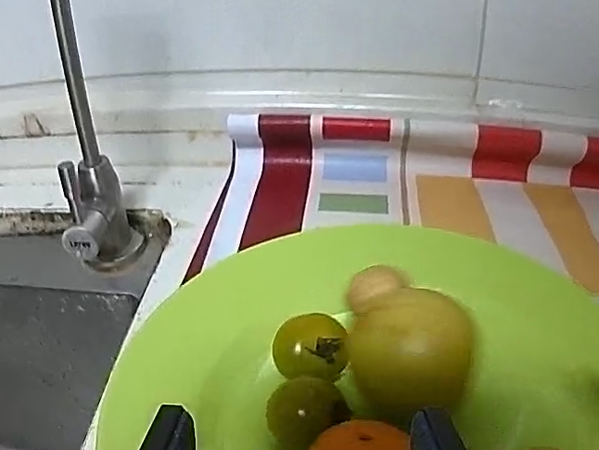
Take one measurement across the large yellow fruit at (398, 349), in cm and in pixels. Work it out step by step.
Physical size ≈ 4.6 cm
Opposite edges: (345, 345), (474, 356)
Size in the image = √((474 − 345)² + (356 − 345)²) = 129 px
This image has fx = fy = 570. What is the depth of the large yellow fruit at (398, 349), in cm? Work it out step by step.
Depth = focal length × physical size ÷ size in the image = 570 × 4.6 ÷ 129 = 20.3 cm
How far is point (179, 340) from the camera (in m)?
0.230
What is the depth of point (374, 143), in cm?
34.9
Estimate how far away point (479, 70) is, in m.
0.334
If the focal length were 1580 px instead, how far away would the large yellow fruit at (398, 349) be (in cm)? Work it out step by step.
Depth = focal length × physical size ÷ size in the image = 1580 × 4.6 ÷ 129 = 56.3 cm
